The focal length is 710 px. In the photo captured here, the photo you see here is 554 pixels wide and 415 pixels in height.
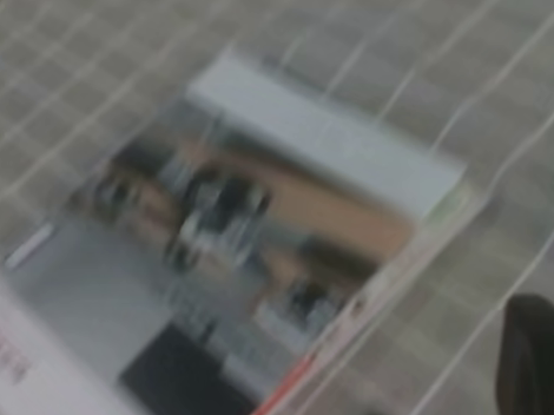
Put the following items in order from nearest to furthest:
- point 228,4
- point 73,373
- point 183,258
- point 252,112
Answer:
1. point 73,373
2. point 183,258
3. point 252,112
4. point 228,4

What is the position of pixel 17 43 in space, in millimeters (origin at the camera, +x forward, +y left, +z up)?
(680, 239, 151)

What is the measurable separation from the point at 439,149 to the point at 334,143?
2.95 inches

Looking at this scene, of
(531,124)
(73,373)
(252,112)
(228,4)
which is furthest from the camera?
(228,4)

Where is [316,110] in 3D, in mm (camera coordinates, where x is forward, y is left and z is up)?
(550, -30, 74)

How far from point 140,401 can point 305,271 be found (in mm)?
123

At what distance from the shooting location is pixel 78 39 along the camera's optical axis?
0.667 metres

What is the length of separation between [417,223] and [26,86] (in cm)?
36.8

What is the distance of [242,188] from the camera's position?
497 millimetres

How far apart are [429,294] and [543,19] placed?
27.8 centimetres

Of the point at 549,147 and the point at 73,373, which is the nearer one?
the point at 73,373

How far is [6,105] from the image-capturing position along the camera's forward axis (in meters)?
0.622

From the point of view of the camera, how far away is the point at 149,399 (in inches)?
15.89

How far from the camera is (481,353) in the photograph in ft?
1.331

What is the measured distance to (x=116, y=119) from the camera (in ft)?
1.929

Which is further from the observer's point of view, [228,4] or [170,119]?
[228,4]

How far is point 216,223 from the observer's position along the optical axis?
1.571 feet

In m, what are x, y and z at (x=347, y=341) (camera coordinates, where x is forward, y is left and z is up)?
(0.413, -0.041, -0.078)

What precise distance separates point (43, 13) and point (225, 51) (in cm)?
21.1

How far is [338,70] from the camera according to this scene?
1.910 feet

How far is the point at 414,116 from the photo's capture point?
1.757ft

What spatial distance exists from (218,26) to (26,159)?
20.3 cm

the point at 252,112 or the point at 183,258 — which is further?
the point at 252,112
